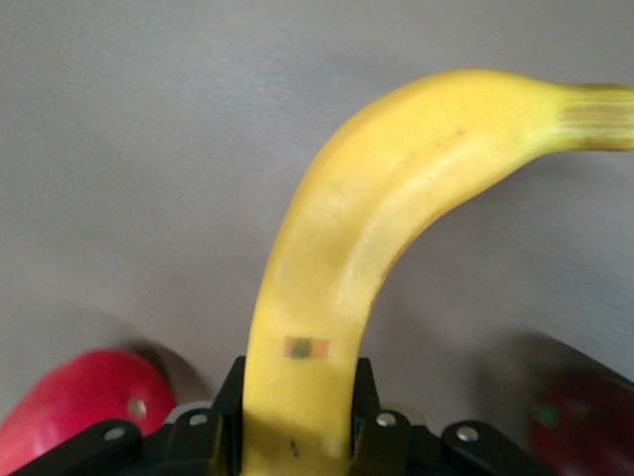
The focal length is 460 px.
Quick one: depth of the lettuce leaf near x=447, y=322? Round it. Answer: not in view
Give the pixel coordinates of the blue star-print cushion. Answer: not in view
Distance between the spot at x=474, y=136 and the spot at x=240, y=70 please
Round it. Answer: 14 cm
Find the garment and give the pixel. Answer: no garment visible
